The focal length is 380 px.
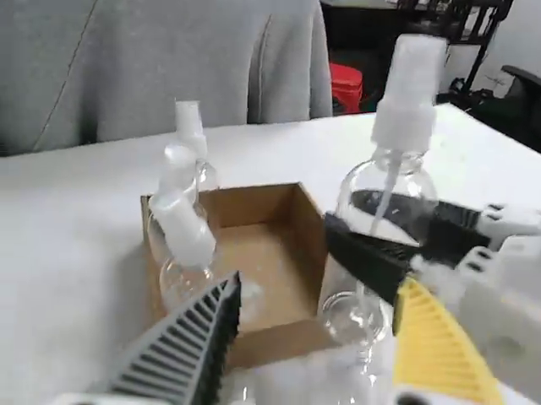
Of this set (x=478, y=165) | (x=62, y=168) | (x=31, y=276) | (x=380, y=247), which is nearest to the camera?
(x=380, y=247)

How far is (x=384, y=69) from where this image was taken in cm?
203.3

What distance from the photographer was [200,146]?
0.962 ft

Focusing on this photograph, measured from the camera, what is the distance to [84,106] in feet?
1.53

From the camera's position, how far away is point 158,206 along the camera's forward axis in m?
0.19

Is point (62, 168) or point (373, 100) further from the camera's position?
point (373, 100)

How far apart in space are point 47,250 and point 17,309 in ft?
0.21

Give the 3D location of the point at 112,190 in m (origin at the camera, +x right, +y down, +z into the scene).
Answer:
(-0.176, -0.014, 0.425)

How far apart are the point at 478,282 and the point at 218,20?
42.8 cm

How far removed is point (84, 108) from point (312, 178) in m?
0.29

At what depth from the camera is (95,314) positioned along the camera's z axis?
0.971 ft

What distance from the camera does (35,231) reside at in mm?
362

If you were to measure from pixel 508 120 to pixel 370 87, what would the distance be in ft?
2.59

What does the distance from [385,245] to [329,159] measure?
1.222ft

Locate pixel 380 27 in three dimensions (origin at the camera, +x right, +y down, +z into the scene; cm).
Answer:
(55.3, -89.0, 194.2)

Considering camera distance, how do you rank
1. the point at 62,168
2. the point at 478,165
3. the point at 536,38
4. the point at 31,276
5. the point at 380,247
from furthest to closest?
the point at 536,38 > the point at 478,165 > the point at 62,168 > the point at 31,276 > the point at 380,247

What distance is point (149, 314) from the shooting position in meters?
0.30

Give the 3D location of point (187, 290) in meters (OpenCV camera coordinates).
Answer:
(-0.050, 0.052, 0.228)

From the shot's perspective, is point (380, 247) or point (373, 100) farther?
point (373, 100)

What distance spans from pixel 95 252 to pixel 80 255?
0.039 feet

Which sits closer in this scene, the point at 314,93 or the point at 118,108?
the point at 118,108

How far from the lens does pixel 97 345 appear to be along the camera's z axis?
0.28 m

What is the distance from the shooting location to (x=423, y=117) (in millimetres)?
153
